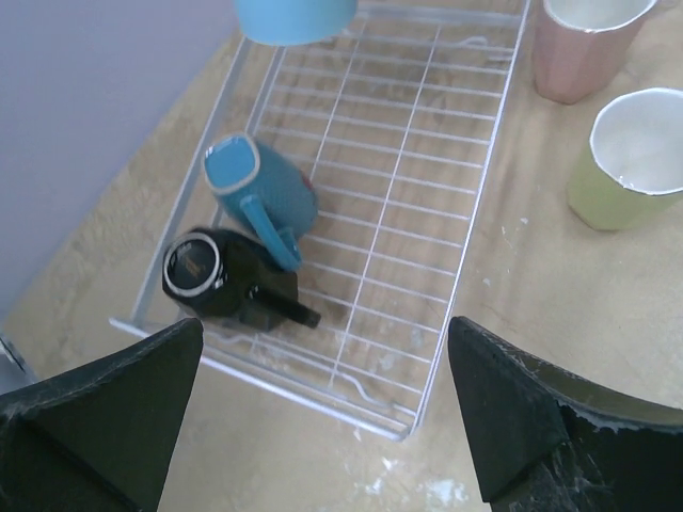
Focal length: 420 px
**the black mug at 221,276 less than 30 cm from the end effector fingertips
(yes/no)**
yes

**Identify whether the yellow-green mug at 641,143 is left or right of the gripper in the image. Reply in plain English.**
In this image, the yellow-green mug at 641,143 sits on the gripper's right.

**how much do we shift the wrist sideways to center the fingers on the light blue cup at 259,187
Reply in plain English.**
Compared with the fingertips, the light blue cup at 259,187 sits off to the side by 6.0 cm to the left.

**Tell me the gap between the fingertips and the white dish rack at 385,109. Reply in plain English.**
The straight-line distance between the gripper tips and the white dish rack is 39.0 cm.

**What's the forward offset of the light blue cup at 259,187 from the fingertips along the tool axis? Reply in plain English.**
Moving straight along its axis, the tool tip reaches the level of the light blue cup at 259,187 after 18.6 cm.

